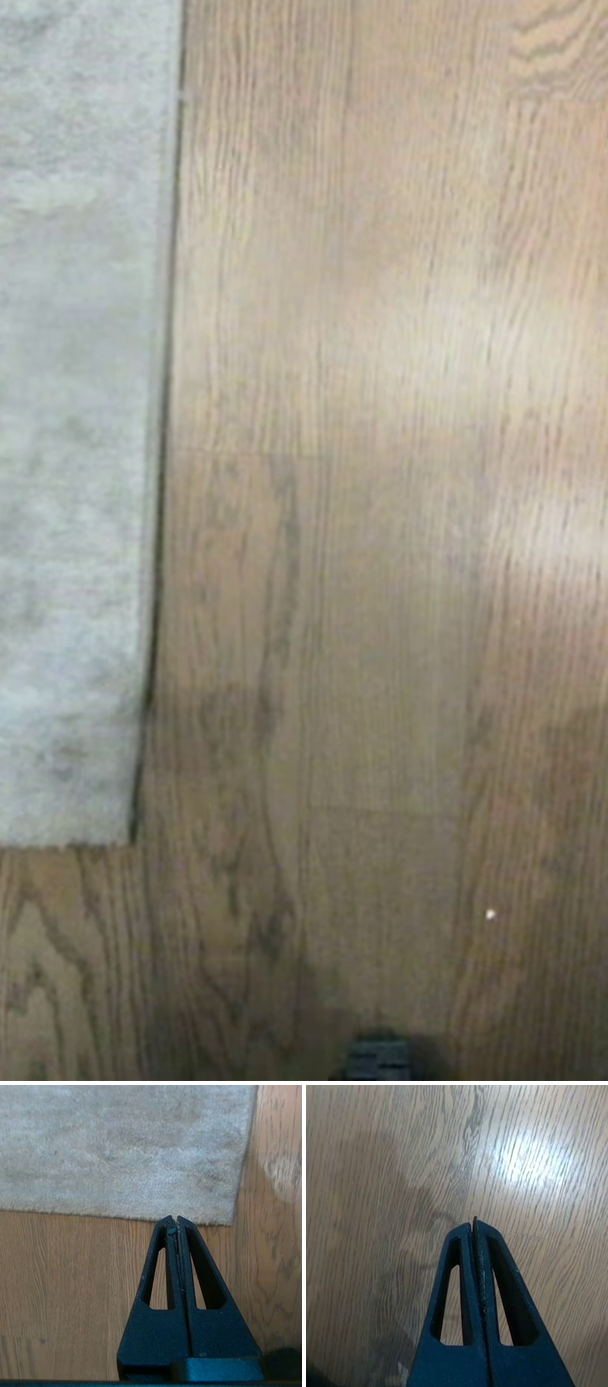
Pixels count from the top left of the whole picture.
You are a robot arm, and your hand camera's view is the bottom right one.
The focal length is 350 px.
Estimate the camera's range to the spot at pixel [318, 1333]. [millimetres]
538 mm
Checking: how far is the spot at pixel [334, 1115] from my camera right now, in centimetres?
47.6 cm
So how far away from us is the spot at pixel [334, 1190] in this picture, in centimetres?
49.5 cm
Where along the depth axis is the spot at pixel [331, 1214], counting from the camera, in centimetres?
50.2 cm
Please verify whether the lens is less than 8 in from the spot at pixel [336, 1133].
no
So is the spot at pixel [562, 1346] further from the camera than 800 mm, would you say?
no
